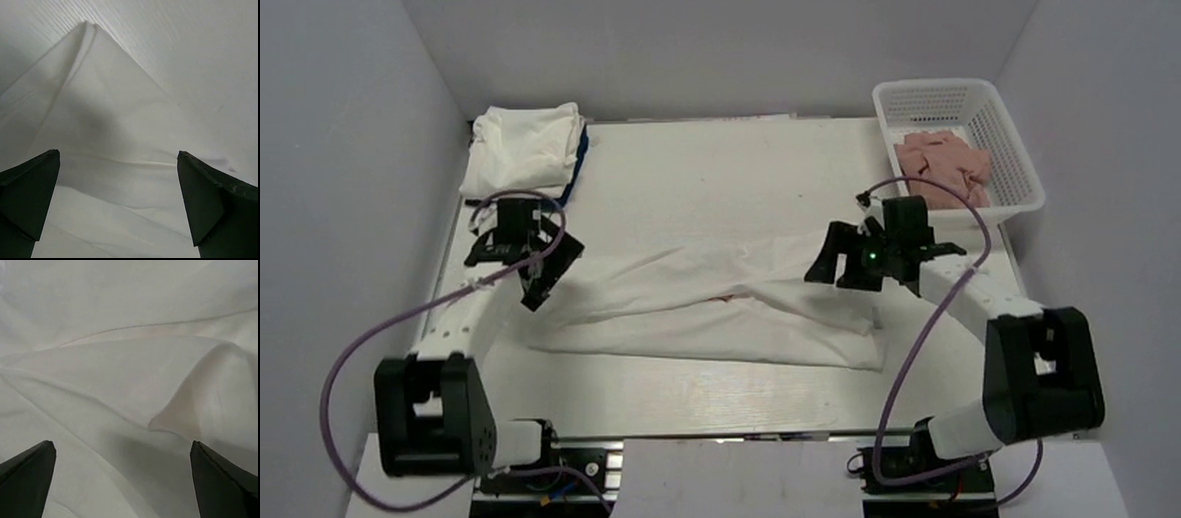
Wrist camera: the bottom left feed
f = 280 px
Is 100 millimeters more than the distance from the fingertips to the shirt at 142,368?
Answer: Yes.
